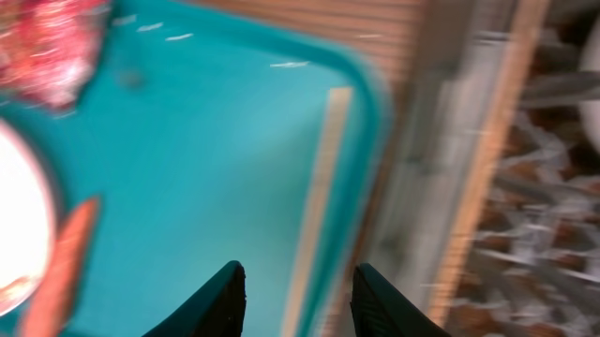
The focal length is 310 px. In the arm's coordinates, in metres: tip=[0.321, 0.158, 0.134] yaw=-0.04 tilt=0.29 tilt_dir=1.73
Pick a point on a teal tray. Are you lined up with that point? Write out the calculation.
Teal tray: pixel (190, 145)
Going straight down, the gripper lands at: (309, 188)
Offset right in the picture ≈ -0.092 m
Offset up in the picture ≈ 0.031 m
Picture right, in the arm's axes = (cos(yaw), sin(yaw)) = (cos(-0.04), sin(-0.04)) = (0.999, -0.040)
Picture up, in the arm's axes = (-sin(yaw), cos(yaw)) = (0.040, 0.999)
Move = offset right · picture right + offset up · picture up = -0.092 · (0.999, -0.040) + 0.031 · (0.040, 0.999) = (-0.091, 0.035) m
Target = tip + move = (0.321, 0.158) + (-0.091, 0.035) = (0.230, 0.193) m
Distance to move = √((-0.091)² + 0.035²) = 0.097 m
Lined up (within 0.02 m)? 0.097 ≥ 0.02, so no
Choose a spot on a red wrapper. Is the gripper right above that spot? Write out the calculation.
Red wrapper: pixel (51, 28)
Going straight down, the gripper lands at: (309, 188)
Offset right in the picture ≈ -0.183 m
Offset up in the picture ≈ 0.115 m
Picture right, in the arm's axes = (cos(yaw), sin(yaw)) = (cos(-0.04), sin(-0.04)) = (0.999, -0.040)
Picture up, in the arm's axes = (-sin(yaw), cos(yaw)) = (0.040, 0.999)
Move = offset right · picture right + offset up · picture up = -0.183 · (0.999, -0.040) + 0.115 · (0.040, 0.999) = (-0.178, 0.122) m
Target = tip + move = (0.321, 0.158) + (-0.178, 0.122) = (0.143, 0.280) m
Distance to move = √((-0.178)² + 0.122²) = 0.216 m
Lined up (within 0.02 m)? 0.216 ≥ 0.02, so no
